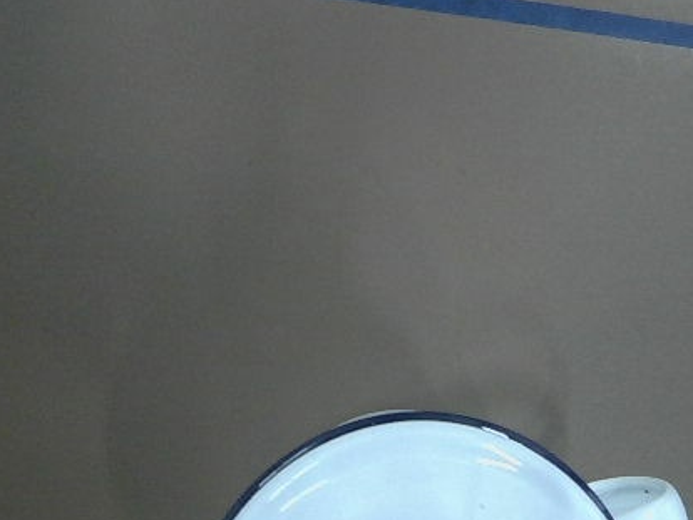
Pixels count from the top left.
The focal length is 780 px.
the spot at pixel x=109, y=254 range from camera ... 29.3 centimeters.
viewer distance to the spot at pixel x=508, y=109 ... 29.6 centimeters.
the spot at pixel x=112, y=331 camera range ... 28.9 centimeters.
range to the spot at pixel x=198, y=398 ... 28.6 centimeters.
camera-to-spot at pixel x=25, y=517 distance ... 28.2 centimeters.
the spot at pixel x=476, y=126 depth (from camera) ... 29.6 centimeters.
